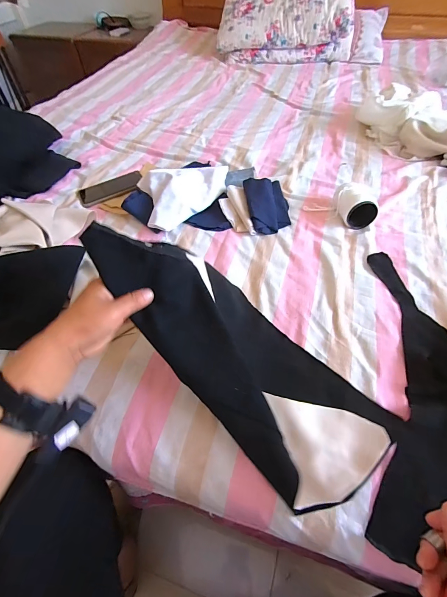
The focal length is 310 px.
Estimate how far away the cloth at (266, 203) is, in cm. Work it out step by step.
Endpoints: (261, 178), (274, 233)
Real size ≈ 12.1 cm
Size in the image = √((274 − 261)² + (233 − 178)²) = 57 px
Depth = focal length × real size / size in the image = 310 × 12.1 / 57 = 65.8 cm
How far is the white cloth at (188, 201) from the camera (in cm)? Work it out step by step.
Endpoints: (138, 187), (225, 187)
Real size ≈ 19.3 cm
Size in the image = 225 − 138 = 87 px
Depth = focal length × real size / size in the image = 310 × 19.3 / 87 = 68.8 cm
